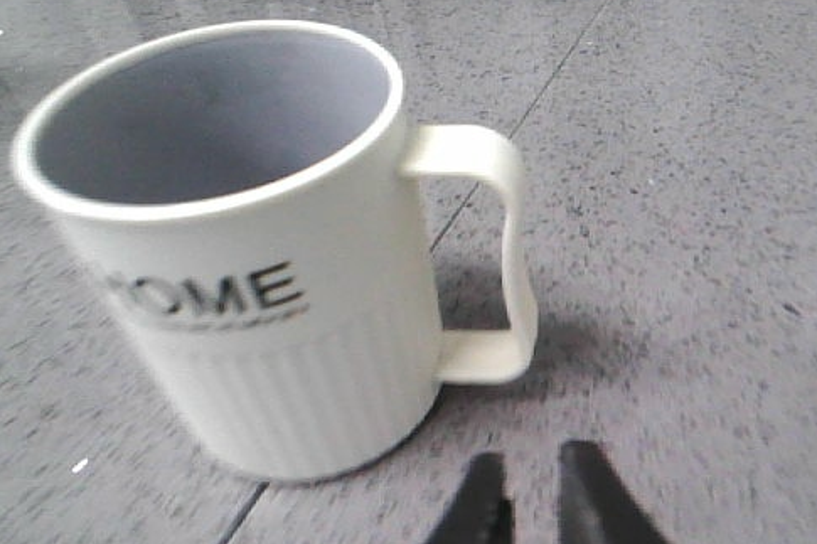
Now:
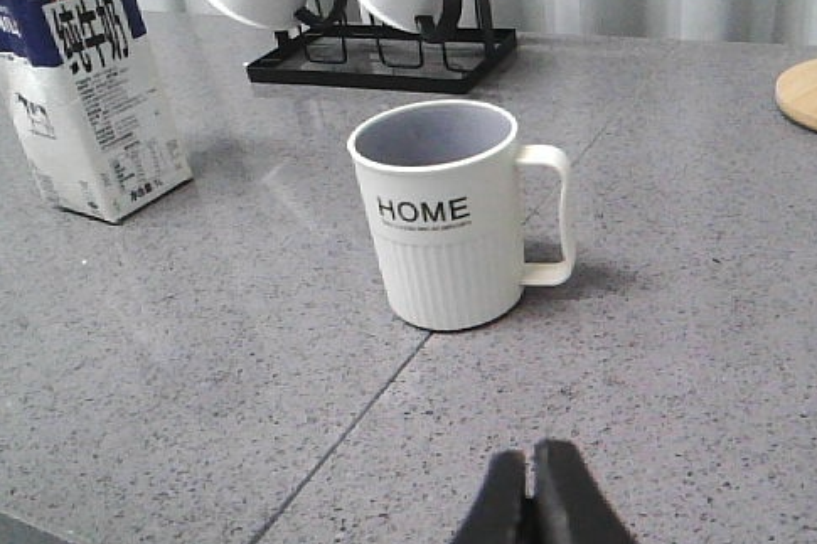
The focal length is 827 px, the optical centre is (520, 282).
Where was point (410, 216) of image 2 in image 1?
[168, 305]
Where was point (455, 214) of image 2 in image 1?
[267, 299]
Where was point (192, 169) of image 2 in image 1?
out of view
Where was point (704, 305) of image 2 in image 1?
[784, 417]
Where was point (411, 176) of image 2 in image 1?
[144, 225]
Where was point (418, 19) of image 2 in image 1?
out of view
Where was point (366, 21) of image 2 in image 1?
out of view
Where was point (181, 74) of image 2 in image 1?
out of view
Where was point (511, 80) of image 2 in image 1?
out of view
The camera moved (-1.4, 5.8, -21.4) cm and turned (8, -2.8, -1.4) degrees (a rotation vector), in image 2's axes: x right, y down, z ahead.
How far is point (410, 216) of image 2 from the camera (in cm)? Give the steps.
In image 1: (168, 305)
Lens distortion: small
Without the rotation = (168, 305) rotated by (-8, 2.8, 1.4) degrees = (209, 412)
Parallax in x = 209 − 410 = -201 px
Pixels from centre = 209 − 520 = -311 px
Depth = (focal length × move right − pixels from centre × move ahead) ÷ parallax = (827 × (-1.4) − (-311) × (-21.4)) ÷ (-201) = (-1157.8 − 6655.4) ÷ (-201) = -7813.2 ÷ (-201) = 38.9 cm
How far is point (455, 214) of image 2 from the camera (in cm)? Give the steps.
In image 1: (267, 299)
Lens distortion: small
Without the rotation = (267, 299) rotated by (-8, 2.8, 1.4) degrees = (306, 409)
Parallax in y = 409 − 214 = 195 px
Pixels from centre = 409 − 282 = 127 px
Depth = (focal length × move down − pixels from centre × move ahead) ÷ parallax = (827 × 5.8 − 127 × (-21.4)) ÷ 195 = (4796.6 − (-2717.8)) ÷ 195 = 7514.4 ÷ 195 = 38.5 cm
